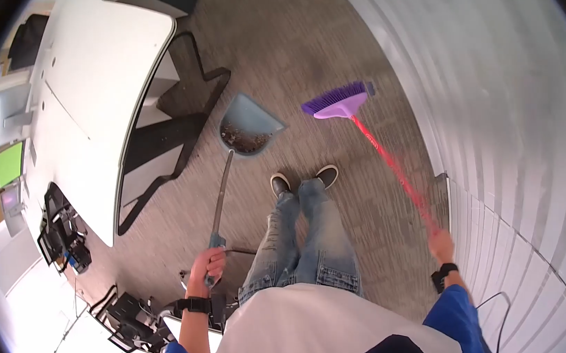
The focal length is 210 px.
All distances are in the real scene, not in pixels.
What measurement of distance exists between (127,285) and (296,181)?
2.946 m

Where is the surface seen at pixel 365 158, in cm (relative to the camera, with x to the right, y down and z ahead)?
(46.5, -11.0, 114.8)

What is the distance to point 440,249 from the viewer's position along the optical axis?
0.426 metres

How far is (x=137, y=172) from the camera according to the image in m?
0.970

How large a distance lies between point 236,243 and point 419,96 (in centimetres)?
151.1

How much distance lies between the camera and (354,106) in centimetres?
84.7

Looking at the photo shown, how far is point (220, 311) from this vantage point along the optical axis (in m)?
0.376

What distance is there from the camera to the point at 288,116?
3.775 ft

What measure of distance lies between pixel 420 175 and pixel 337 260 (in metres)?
0.953

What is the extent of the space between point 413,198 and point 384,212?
221 mm

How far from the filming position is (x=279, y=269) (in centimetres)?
53.0

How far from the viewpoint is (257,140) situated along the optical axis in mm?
962

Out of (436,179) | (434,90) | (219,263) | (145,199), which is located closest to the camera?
(219,263)

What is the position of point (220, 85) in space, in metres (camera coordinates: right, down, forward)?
(-0.364, -0.536, 1.129)

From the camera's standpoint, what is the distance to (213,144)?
49.43 inches

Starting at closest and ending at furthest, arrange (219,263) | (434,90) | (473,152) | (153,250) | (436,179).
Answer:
(219,263) < (473,152) < (434,90) < (436,179) < (153,250)

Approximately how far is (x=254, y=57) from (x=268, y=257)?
1.047 m

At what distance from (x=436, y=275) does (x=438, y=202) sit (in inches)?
37.82

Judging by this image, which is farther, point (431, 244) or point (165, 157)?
point (165, 157)

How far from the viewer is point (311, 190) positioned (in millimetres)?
1034

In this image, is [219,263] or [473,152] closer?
[219,263]

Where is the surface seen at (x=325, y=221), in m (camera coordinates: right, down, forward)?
(0.140, 0.150, 0.691)

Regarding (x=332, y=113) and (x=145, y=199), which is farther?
(x=145, y=199)
